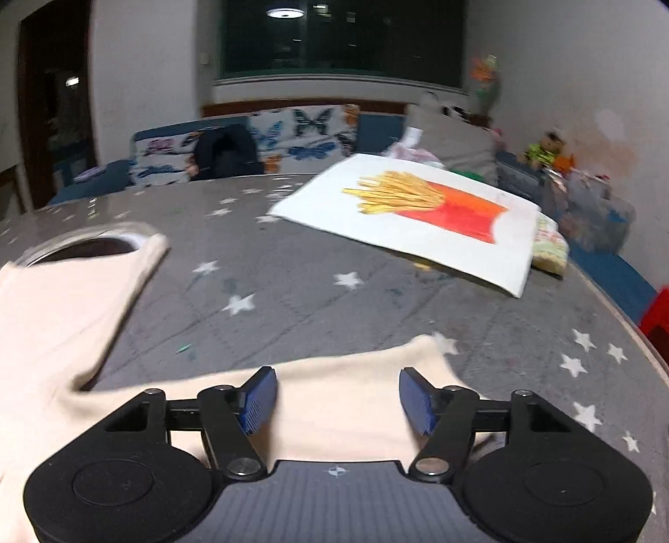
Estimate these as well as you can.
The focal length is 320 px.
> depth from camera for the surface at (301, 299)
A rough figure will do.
24 centimetres
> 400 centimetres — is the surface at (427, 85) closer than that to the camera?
yes
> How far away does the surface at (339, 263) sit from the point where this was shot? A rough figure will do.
28 centimetres
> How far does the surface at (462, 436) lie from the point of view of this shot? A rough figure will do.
6 centimetres
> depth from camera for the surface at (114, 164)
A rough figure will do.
147 centimetres
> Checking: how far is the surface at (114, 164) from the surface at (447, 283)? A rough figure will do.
193 centimetres
